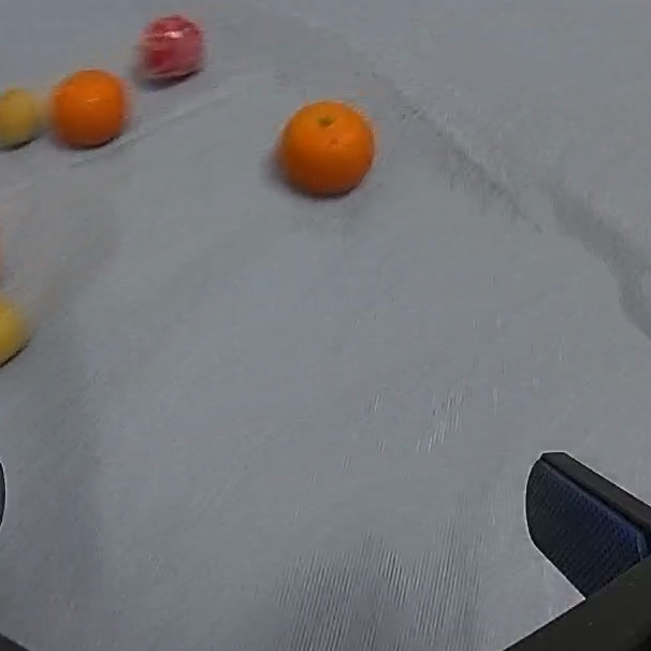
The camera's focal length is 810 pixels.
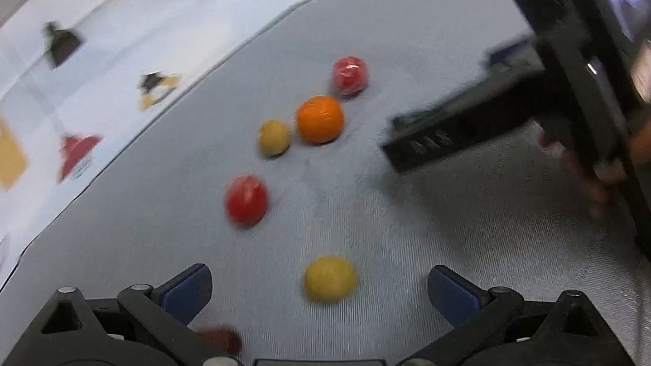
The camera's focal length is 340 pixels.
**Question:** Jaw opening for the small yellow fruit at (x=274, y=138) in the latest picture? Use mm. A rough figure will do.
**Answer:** 26

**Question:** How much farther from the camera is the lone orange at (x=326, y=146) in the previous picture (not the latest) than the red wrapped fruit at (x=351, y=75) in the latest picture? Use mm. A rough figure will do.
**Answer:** 45

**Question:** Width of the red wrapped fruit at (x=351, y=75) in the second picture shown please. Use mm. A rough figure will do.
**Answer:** 29

